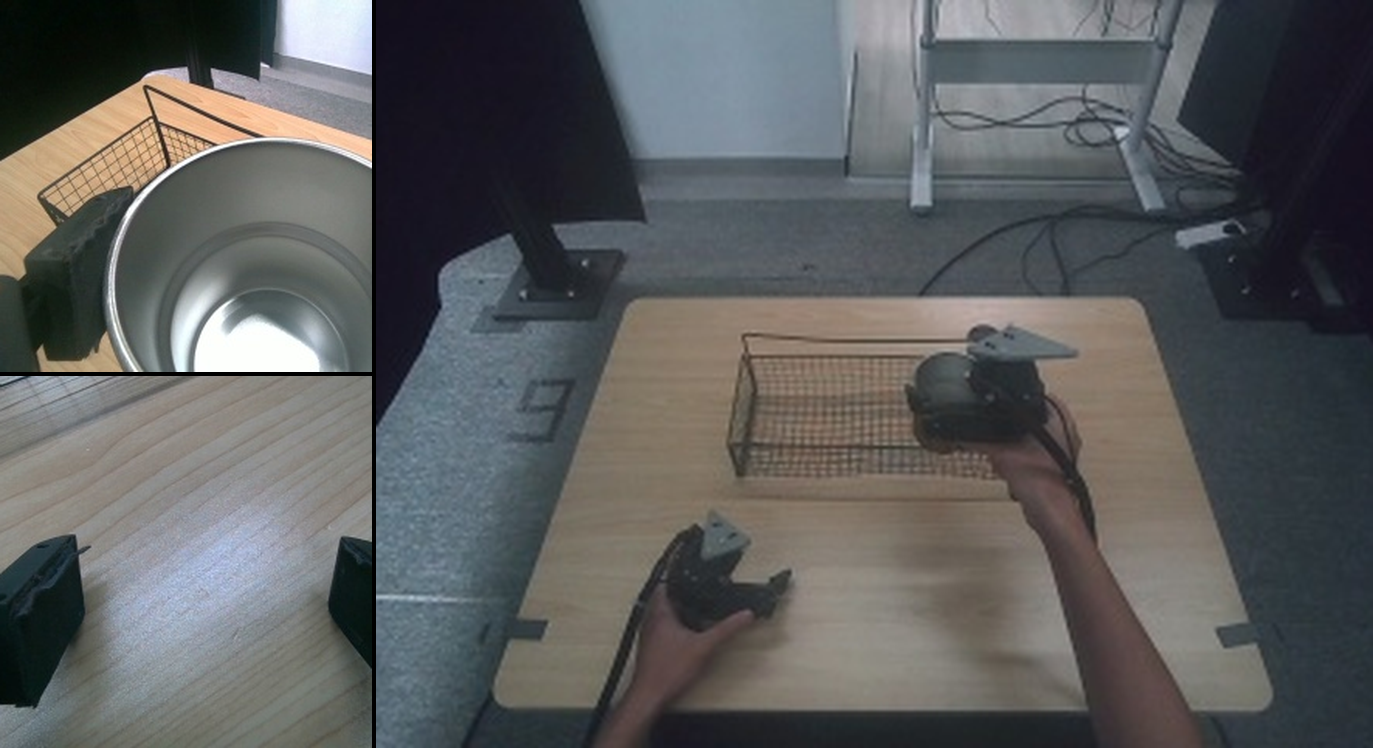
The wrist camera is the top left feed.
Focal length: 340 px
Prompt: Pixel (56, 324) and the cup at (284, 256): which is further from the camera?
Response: cup at (284, 256)

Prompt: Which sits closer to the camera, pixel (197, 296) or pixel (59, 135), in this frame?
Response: pixel (197, 296)

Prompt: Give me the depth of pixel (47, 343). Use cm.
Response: 7.2

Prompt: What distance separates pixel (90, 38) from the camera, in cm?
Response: 126.5

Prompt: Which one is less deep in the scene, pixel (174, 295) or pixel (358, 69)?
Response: pixel (174, 295)

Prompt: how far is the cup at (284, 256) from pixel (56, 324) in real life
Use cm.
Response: 6.4

